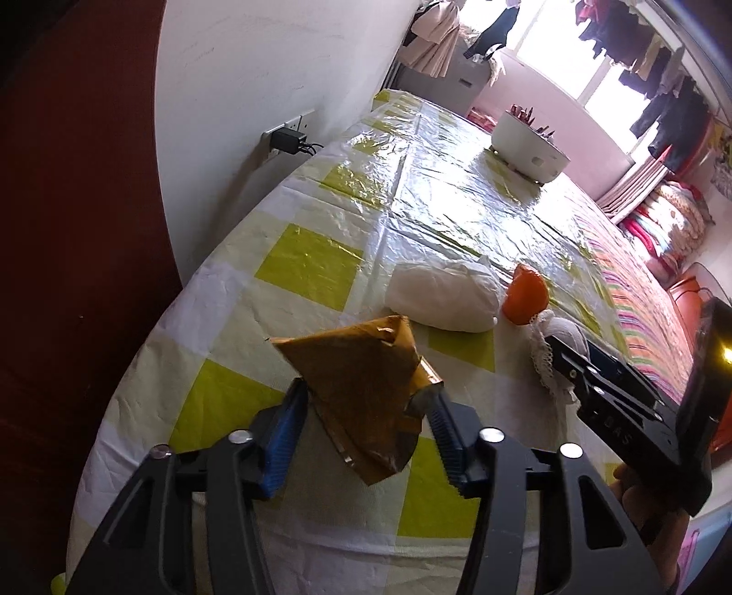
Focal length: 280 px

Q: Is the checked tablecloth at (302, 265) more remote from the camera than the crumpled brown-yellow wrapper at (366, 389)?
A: yes
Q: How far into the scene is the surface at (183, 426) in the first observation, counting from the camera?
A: 9.8 cm
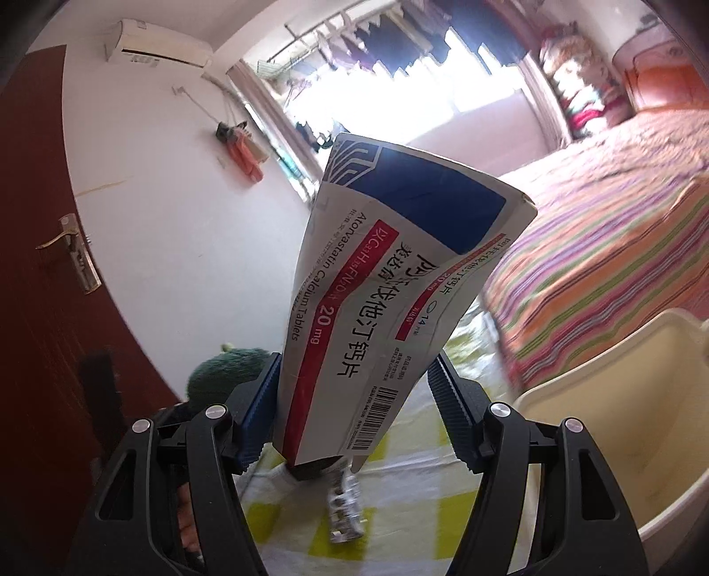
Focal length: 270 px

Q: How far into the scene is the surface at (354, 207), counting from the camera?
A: 7.2 cm
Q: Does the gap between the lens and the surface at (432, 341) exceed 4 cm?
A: yes
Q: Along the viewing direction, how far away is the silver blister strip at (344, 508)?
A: 18.7 cm
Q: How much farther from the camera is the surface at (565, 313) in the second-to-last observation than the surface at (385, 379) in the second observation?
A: 16.6 cm
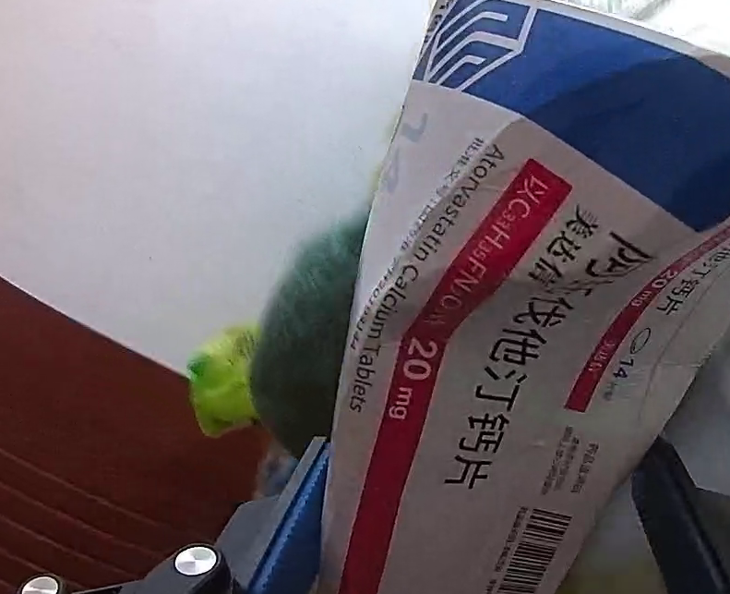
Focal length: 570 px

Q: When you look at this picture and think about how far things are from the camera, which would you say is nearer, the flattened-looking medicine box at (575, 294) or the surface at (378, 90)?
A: the flattened-looking medicine box at (575, 294)
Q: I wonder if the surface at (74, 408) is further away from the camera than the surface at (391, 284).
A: yes
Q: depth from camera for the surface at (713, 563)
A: 6.5 cm
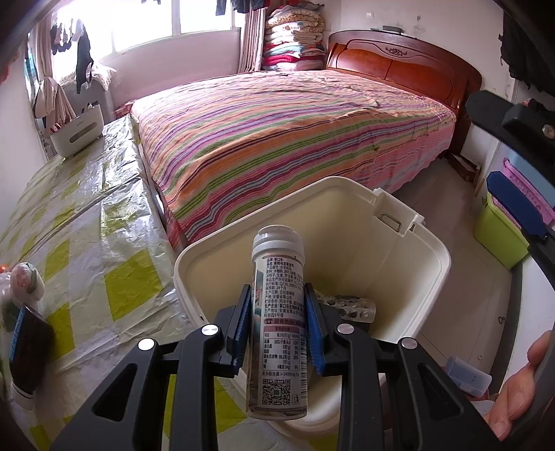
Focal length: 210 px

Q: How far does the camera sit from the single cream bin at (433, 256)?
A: 17.2 cm
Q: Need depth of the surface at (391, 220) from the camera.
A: 21.4 cm
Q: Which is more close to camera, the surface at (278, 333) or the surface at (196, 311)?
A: the surface at (278, 333)
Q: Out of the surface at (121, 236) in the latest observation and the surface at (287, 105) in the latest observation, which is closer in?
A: the surface at (121, 236) in the latest observation
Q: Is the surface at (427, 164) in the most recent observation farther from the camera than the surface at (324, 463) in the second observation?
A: yes
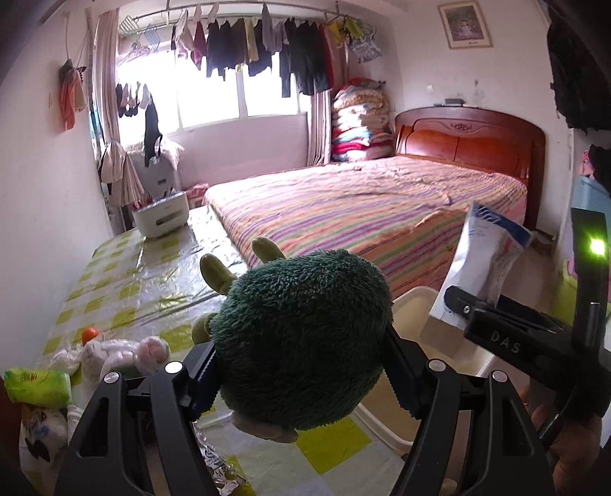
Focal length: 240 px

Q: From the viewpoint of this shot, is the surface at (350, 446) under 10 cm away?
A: no
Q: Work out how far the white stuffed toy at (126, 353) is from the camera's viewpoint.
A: 19.9 cm
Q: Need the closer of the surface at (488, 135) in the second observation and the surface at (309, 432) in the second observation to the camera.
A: the surface at (309, 432) in the second observation
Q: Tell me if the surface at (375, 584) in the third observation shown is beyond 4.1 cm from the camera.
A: yes
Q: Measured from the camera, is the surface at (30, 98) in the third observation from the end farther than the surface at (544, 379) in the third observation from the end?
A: yes
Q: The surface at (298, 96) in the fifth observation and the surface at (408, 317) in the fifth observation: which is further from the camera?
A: the surface at (298, 96) in the fifth observation
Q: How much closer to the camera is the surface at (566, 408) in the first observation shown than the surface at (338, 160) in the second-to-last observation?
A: 25.7 cm
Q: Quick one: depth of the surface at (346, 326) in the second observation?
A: 8.5 cm
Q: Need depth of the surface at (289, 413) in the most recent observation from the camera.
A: 8.2 cm
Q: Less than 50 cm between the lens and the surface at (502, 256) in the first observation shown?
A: yes
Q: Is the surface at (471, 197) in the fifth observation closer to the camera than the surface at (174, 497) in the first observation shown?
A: no
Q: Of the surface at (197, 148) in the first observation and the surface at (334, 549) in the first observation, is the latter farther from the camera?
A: no
